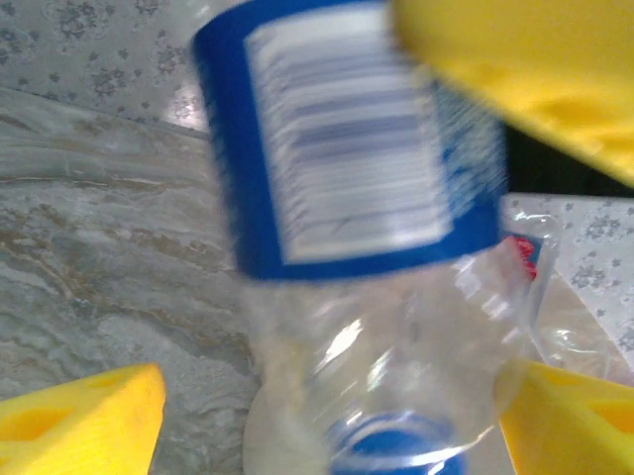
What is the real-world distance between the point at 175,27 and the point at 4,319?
386 mm

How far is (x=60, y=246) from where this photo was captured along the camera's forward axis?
14.68 inches

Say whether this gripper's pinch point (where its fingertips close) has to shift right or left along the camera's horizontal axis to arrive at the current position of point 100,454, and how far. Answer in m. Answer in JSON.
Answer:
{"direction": "left", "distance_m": 0.042}

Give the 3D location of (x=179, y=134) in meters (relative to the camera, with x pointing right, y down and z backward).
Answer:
(-0.223, -0.163, -0.607)

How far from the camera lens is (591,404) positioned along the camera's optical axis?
6.8 centimetres

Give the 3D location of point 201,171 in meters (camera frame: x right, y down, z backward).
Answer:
(-0.183, -0.101, -0.590)

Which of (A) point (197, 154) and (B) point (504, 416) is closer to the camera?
(B) point (504, 416)

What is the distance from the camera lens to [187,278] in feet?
1.49

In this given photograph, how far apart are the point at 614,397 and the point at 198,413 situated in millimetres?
372

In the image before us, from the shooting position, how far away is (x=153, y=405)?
9.0 centimetres

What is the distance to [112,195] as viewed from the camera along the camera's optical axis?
45.0 centimetres

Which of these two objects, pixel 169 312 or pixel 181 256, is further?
pixel 181 256

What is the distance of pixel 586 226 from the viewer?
0.65 meters

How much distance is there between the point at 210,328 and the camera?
1.429ft

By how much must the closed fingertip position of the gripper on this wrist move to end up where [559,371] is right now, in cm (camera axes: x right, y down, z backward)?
(4.8, -0.7, 1.3)

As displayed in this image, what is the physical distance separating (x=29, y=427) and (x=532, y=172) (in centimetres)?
14.3

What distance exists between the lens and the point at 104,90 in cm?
51.7

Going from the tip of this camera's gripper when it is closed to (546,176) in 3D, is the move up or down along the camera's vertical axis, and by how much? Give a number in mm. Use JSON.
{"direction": "up", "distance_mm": 54}

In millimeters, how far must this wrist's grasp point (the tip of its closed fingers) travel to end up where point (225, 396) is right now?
348

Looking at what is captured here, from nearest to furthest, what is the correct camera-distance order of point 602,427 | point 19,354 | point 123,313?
1. point 602,427
2. point 19,354
3. point 123,313

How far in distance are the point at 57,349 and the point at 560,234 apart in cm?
73.4

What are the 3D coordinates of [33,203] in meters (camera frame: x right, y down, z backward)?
(-0.284, -0.034, -0.379)

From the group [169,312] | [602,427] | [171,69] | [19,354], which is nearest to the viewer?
[602,427]

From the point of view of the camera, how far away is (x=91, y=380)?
0.08 m

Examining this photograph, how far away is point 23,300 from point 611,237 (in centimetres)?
78.8

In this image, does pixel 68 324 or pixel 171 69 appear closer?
pixel 68 324

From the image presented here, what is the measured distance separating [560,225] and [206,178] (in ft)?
1.97
